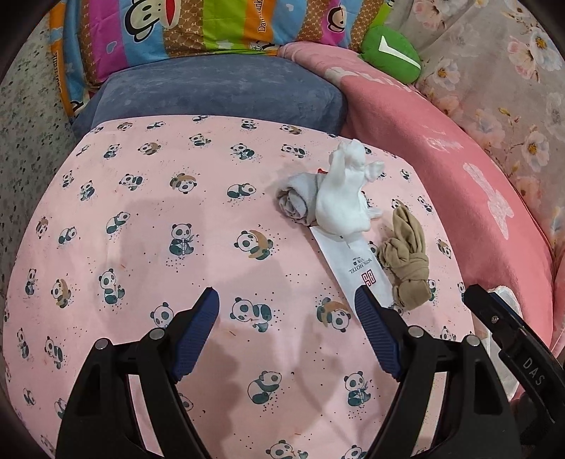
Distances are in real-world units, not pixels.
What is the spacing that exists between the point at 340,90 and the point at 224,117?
44.5cm

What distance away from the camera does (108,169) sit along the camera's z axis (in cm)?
21.5

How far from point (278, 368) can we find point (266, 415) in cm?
4.4

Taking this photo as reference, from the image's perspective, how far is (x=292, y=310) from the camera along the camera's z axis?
18.2 cm

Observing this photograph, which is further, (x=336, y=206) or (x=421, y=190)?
(x=421, y=190)

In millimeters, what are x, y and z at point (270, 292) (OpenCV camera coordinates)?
(-15, 54, 186)

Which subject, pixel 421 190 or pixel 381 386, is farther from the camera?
pixel 421 190

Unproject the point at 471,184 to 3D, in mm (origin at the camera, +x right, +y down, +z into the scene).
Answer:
(413, -104, 349)

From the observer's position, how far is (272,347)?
0.161 meters

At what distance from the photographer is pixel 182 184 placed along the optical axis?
227mm

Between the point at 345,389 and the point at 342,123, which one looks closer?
the point at 345,389

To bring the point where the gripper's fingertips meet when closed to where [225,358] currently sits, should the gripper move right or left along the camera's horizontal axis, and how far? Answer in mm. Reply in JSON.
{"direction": "left", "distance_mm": 49}

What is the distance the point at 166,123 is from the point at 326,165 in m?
0.270

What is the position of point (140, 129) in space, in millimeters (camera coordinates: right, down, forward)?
(-243, -168, 269)

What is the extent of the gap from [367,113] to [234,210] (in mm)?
508

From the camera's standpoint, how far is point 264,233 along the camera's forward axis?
0.217 m

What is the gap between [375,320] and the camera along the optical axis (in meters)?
0.087

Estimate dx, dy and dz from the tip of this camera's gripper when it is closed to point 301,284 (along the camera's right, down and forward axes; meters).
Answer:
(0.013, 0.015, 0.067)

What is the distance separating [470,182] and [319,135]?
1.185 ft

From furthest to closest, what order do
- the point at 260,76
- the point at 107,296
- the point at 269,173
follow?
1. the point at 260,76
2. the point at 269,173
3. the point at 107,296

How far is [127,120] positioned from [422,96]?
50.44 inches

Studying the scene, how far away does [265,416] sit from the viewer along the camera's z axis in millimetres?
127

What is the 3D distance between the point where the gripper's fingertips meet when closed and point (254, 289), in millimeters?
63

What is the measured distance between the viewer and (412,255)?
0.672 feet

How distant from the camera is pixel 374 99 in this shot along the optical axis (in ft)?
1.592

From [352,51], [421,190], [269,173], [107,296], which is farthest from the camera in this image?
[352,51]

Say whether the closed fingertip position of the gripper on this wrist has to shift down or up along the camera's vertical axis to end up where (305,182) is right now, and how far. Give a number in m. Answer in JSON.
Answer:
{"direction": "up", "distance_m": 0.081}
